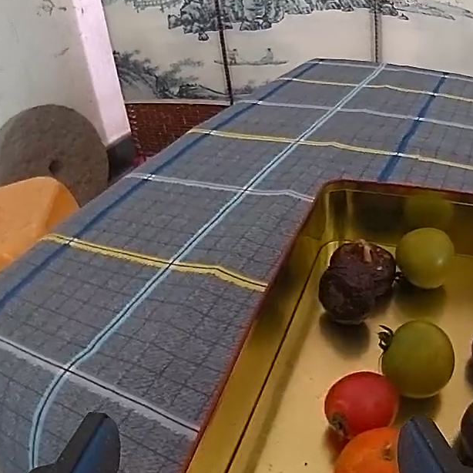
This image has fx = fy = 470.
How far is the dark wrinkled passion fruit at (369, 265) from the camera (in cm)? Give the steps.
True size ≈ 3.8 cm
Opposite edges: (340, 246), (394, 281)
Size in the image = √((394 - 340)² + (281 - 246)²) = 64 px
Distance from the camera = focal length · true size / size in the image = 470 · 3.8 / 64 = 27.9 cm
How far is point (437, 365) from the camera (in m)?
0.20
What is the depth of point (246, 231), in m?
0.34
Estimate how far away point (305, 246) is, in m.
0.26
